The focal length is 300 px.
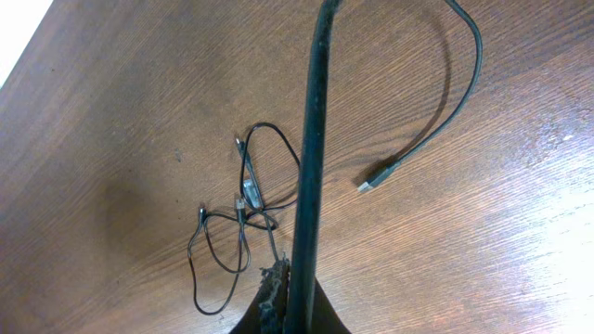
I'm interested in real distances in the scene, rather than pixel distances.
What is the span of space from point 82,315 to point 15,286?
8.03 inches

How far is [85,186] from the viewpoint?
0.485 m

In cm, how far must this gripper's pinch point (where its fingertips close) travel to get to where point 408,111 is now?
23.8

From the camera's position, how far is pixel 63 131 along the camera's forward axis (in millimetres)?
478

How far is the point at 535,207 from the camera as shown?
0.871ft

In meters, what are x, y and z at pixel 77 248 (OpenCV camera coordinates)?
(-0.384, 0.145, 0.529)

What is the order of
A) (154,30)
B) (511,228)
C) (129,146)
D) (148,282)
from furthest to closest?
(148,282), (129,146), (154,30), (511,228)

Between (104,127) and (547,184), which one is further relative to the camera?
(104,127)

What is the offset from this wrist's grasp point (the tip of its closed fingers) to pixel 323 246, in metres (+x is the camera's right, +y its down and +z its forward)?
(0.034, 0.058, 0.255)

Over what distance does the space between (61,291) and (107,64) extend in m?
0.458

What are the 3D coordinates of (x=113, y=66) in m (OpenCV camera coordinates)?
(-0.249, -0.138, 0.412)

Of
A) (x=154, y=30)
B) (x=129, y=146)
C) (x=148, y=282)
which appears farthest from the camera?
(x=148, y=282)

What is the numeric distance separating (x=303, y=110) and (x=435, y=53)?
13.9 centimetres

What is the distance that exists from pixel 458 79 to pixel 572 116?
9.2cm

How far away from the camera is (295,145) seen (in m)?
0.337

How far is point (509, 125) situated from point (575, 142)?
0.050 metres

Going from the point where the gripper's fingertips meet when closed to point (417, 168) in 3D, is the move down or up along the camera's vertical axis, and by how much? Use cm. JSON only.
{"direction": "up", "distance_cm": 3.3}

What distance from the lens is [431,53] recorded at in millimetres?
271

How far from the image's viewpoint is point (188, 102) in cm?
37.8

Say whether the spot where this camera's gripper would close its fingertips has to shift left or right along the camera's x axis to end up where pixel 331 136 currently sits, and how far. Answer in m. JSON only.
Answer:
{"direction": "right", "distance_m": 0.040}

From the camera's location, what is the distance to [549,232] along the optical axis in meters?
0.266

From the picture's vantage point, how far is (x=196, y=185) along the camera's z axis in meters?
0.400

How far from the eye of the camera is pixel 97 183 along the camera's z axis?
47.2 cm

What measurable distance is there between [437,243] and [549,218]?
96 millimetres

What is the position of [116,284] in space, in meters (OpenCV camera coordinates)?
(-0.303, 0.201, 0.508)

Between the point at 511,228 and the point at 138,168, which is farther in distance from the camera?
the point at 138,168
